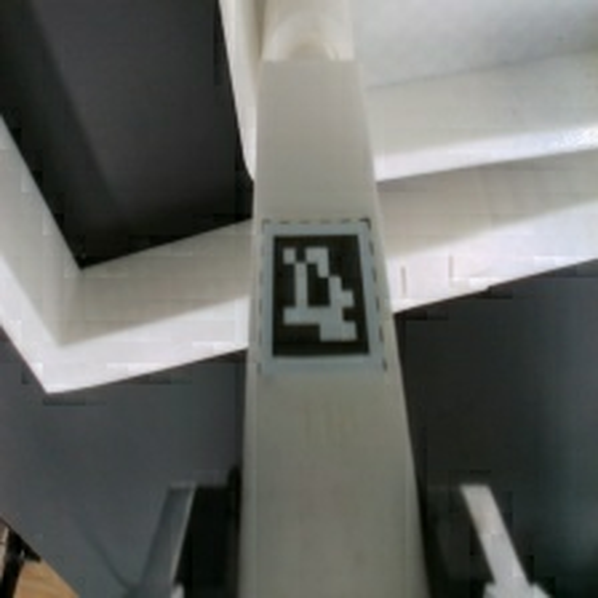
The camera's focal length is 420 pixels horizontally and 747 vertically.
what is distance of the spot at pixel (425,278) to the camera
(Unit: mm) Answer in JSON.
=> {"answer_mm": 185}
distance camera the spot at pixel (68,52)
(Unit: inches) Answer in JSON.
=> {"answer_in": 7}
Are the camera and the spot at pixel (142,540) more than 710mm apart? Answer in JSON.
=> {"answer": false}
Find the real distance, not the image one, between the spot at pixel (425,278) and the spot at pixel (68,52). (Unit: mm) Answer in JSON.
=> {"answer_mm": 157}
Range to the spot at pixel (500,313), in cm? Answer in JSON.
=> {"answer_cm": 24}
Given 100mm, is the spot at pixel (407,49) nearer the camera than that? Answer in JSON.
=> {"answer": false}
